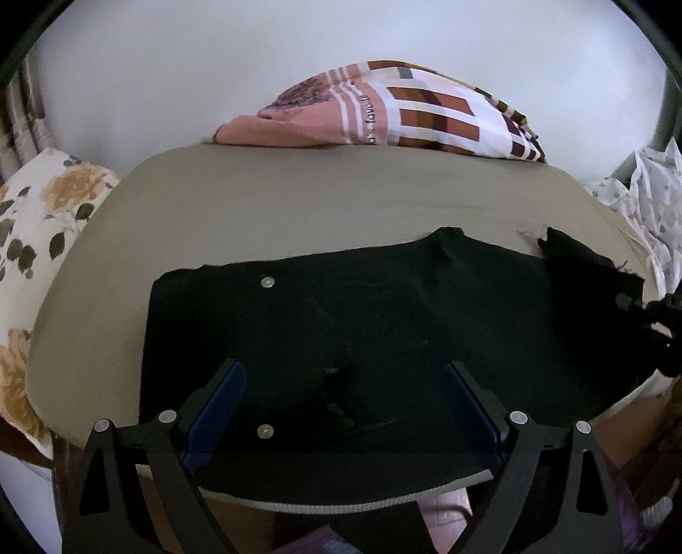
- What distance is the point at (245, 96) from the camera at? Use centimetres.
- about 47.6 cm
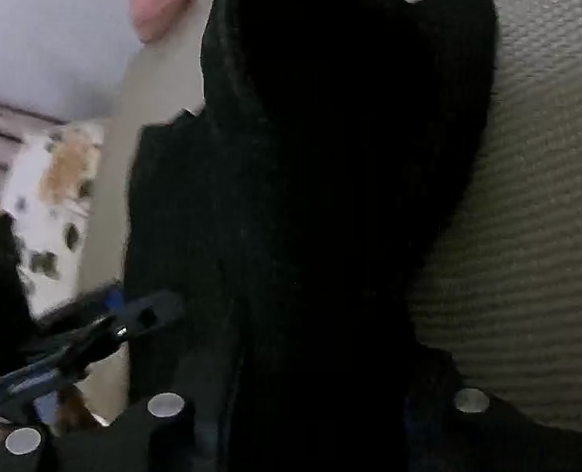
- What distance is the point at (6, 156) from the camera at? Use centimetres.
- about 116.6 cm
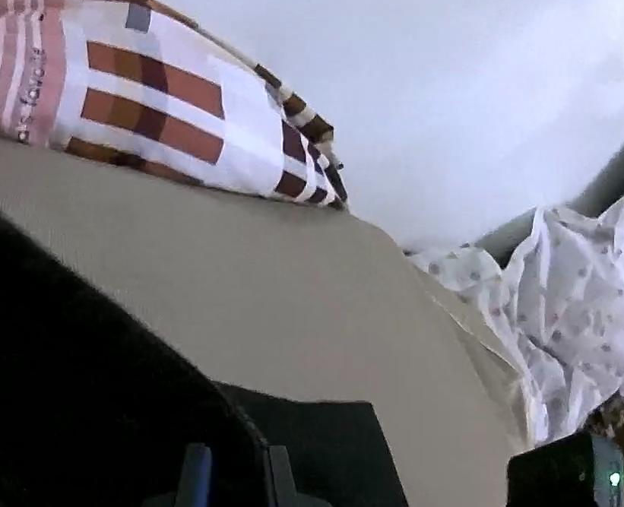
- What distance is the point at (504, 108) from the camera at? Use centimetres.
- about 90.8 cm
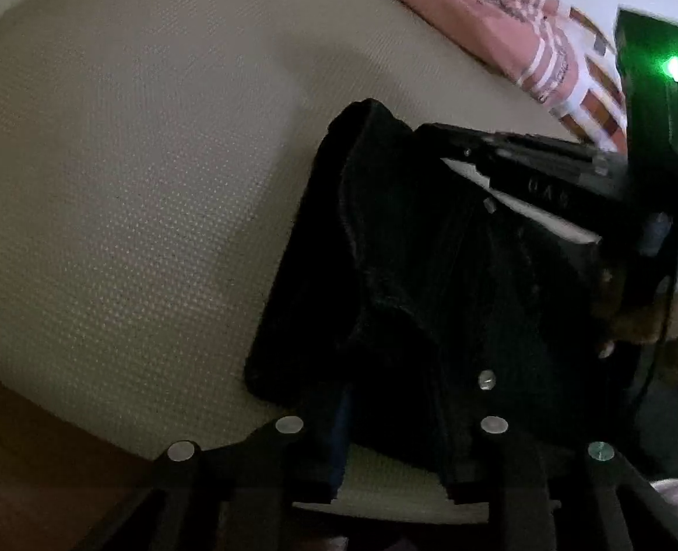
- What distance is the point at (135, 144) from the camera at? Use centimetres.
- about 15.7 cm
